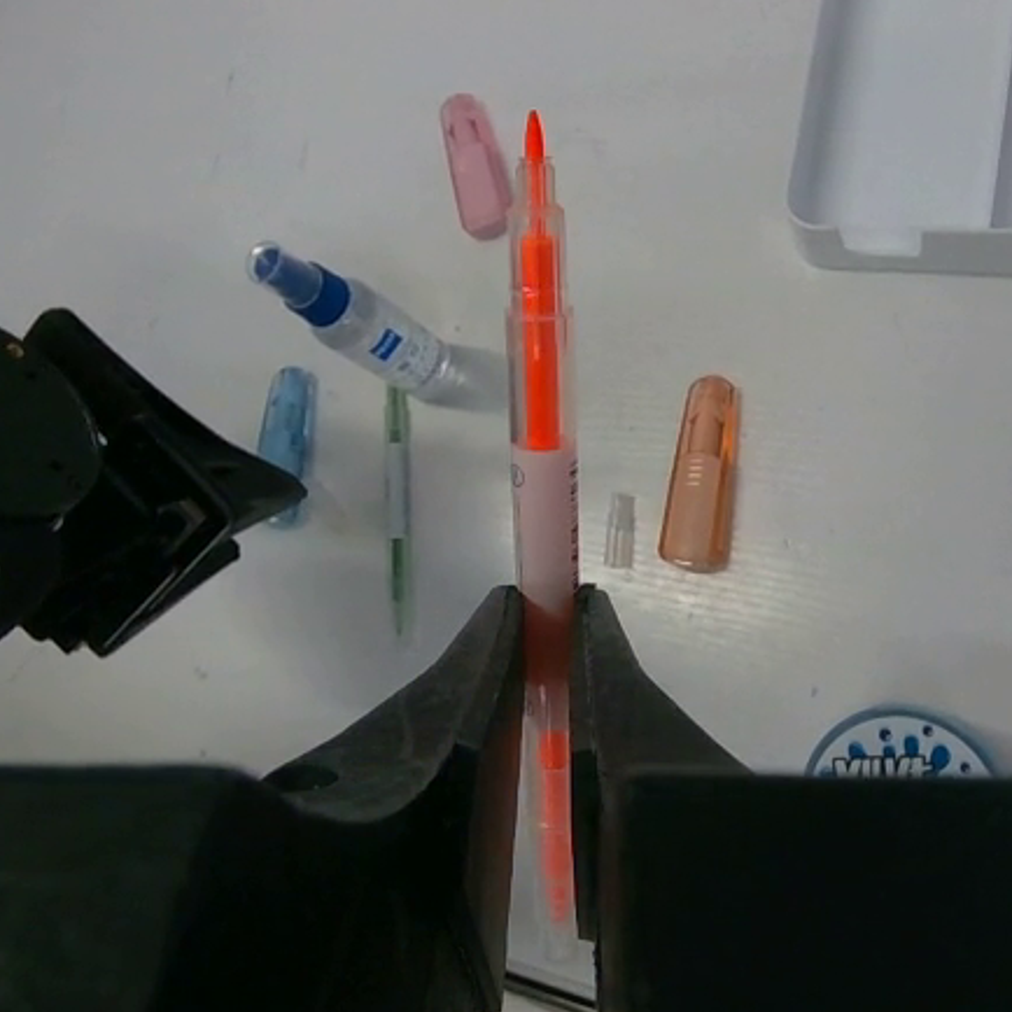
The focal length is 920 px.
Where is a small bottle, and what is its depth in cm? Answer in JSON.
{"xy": [348, 315], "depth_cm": 37.8}
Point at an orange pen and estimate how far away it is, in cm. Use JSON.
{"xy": [546, 511], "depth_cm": 13.4}
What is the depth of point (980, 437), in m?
0.367
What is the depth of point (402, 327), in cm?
40.7
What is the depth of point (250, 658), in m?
0.462
